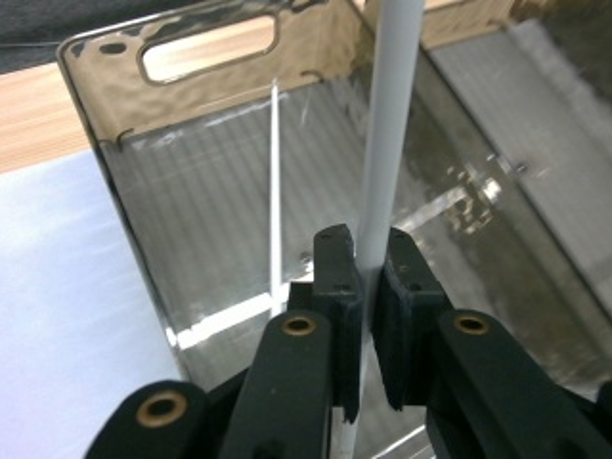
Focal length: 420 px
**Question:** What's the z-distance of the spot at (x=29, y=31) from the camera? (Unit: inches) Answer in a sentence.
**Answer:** The spot at (x=29, y=31) is at a depth of 45.8 inches.

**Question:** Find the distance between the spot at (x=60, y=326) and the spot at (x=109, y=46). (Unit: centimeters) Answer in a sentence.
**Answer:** From the spot at (x=60, y=326) to the spot at (x=109, y=46) it is 15.0 centimeters.

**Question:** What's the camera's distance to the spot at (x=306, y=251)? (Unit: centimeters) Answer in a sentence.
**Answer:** The spot at (x=306, y=251) appears at a camera distance of 25.2 centimeters.

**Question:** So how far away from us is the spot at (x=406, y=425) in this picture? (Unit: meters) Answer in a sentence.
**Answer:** Seen from the camera, the spot at (x=406, y=425) lies at a depth of 0.219 meters.

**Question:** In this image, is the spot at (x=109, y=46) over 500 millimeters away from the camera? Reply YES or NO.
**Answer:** NO

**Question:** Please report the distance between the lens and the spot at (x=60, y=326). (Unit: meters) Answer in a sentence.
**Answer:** The spot at (x=60, y=326) lies at roughly 0.227 meters from the camera.

